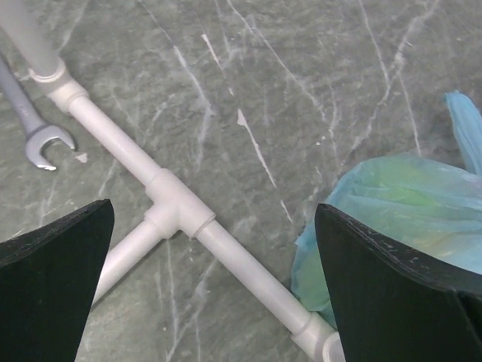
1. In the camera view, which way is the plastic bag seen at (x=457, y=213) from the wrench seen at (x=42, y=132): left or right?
right
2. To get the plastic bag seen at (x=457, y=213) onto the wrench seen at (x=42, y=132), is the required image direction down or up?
up
